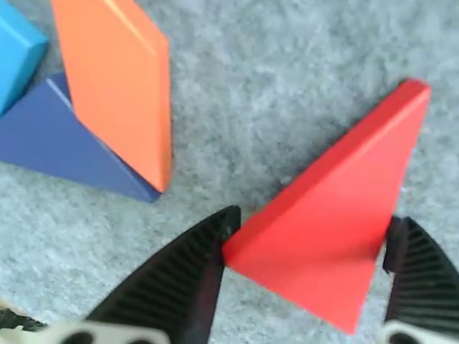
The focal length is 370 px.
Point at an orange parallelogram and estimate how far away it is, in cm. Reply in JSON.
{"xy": [115, 50], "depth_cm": 9.1}
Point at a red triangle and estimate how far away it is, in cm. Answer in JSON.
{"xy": [309, 247], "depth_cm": 10.8}
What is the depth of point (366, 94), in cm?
9.9
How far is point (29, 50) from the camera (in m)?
0.102
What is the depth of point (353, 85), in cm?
9.9
